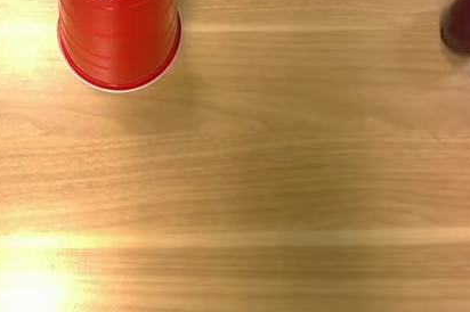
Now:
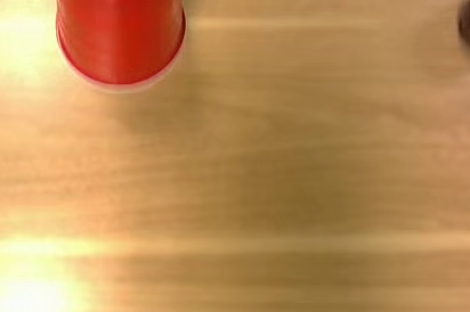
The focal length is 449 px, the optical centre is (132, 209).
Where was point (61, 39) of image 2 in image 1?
[63, 45]
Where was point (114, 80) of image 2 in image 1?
[114, 84]
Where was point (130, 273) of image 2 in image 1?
[130, 266]
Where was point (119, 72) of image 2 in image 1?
[118, 76]
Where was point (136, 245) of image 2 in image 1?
[134, 239]
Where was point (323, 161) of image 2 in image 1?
[312, 159]
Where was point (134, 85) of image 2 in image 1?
[132, 89]
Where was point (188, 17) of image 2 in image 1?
[183, 22]
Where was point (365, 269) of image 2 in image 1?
[351, 262]
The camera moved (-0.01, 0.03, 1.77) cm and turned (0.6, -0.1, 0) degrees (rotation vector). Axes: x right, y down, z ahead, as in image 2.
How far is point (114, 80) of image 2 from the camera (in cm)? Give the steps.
Same point in image 1: (114, 84)
Lens distortion: small
Without the rotation = (114, 84) rotated by (-0.6, 0.1, 0) degrees = (115, 89)
Disparity in y = 89 − 80 = 9 px, too small to triangulate
Depth ≈ 31.5 cm
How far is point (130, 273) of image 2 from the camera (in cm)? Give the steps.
Same point in image 1: (130, 266)
Lens distortion: small
Without the rotation = (130, 266) rotated by (-0.6, 0.1, 0) degrees = (131, 271)
Disparity in y = 271 − 273 = -2 px, too small to triangulate
Depth ≈ 31.6 cm
